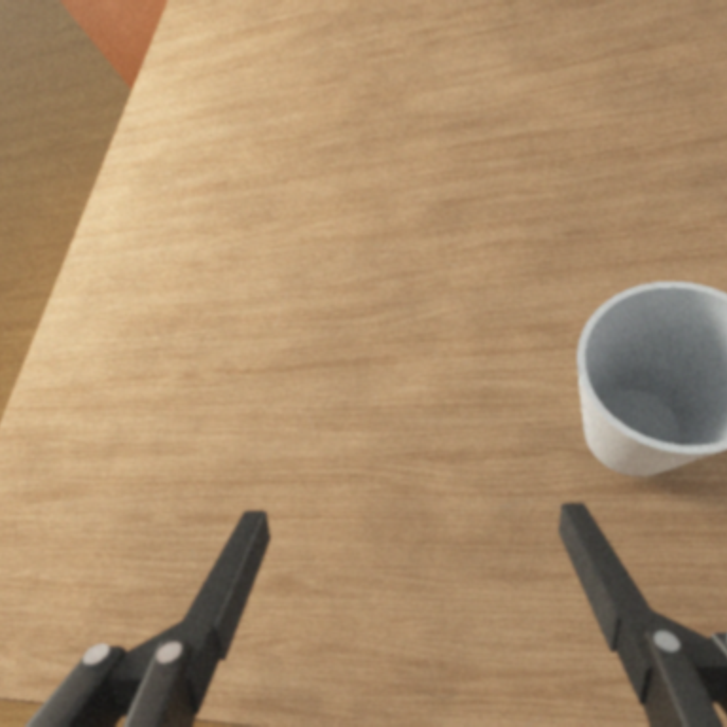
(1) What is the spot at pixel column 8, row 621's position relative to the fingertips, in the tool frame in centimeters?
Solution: 28.4 cm to the left / 19.4 cm down / 13.6 cm forward
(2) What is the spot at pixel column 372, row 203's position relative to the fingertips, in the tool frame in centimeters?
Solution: 3.2 cm to the left / 8.0 cm up / 33.0 cm forward
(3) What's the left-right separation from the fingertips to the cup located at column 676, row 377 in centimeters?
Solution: 15.1 cm to the right
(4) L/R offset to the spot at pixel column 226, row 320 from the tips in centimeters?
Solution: 15.5 cm to the left
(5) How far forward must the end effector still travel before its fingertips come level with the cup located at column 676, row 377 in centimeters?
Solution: approx. 13.1 cm
